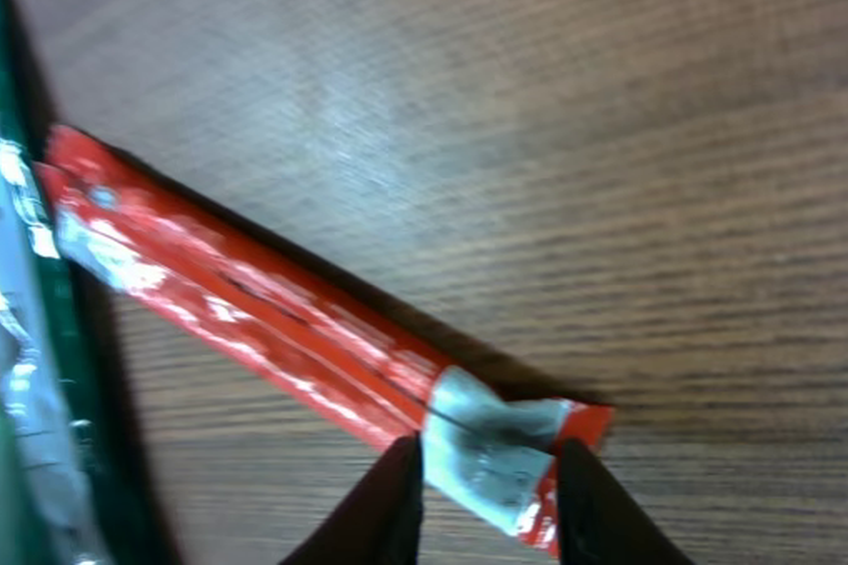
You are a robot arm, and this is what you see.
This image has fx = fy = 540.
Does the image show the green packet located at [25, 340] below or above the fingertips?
Above.
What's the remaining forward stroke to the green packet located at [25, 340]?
About 5 cm.
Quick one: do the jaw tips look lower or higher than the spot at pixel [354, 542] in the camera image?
Higher.
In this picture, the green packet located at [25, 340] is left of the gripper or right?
left
